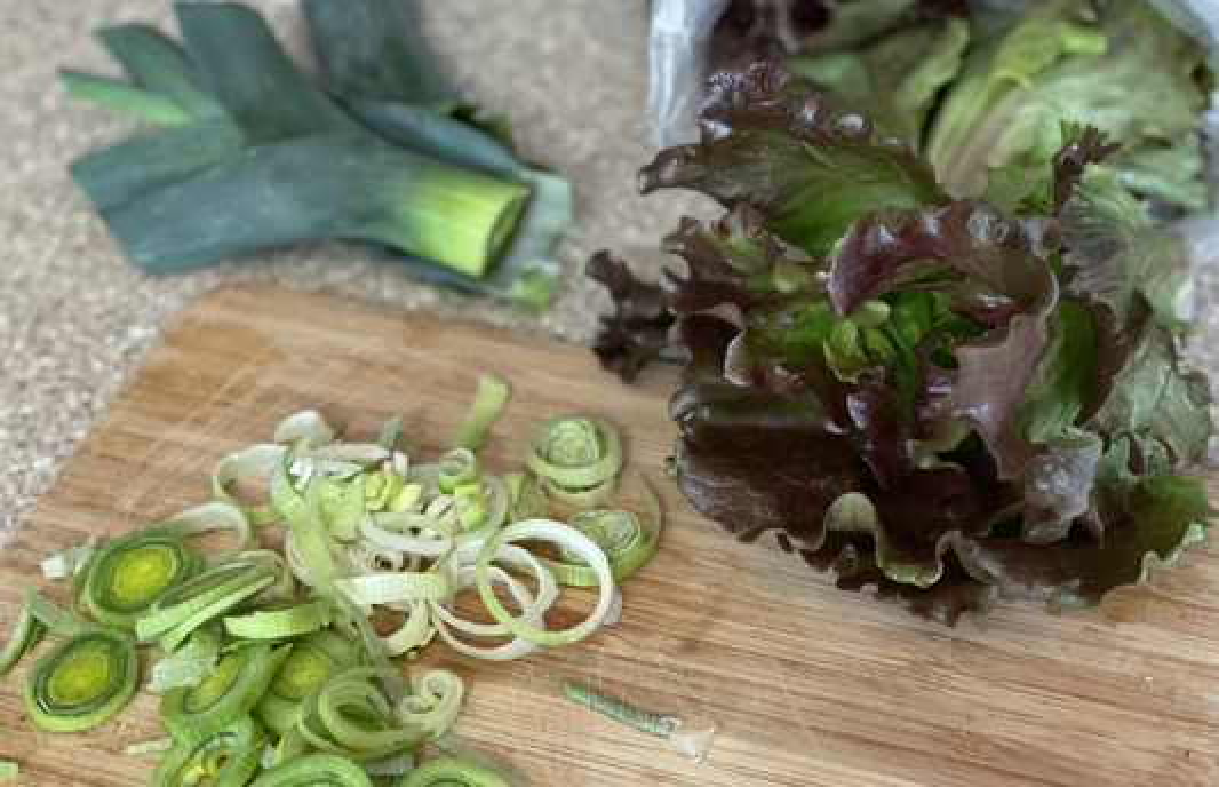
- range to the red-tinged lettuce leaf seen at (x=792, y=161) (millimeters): 473
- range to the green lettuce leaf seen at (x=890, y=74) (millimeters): 596
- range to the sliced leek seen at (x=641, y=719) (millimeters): 448
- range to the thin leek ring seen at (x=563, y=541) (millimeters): 483
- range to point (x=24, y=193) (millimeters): 647
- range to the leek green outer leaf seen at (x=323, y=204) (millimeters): 586
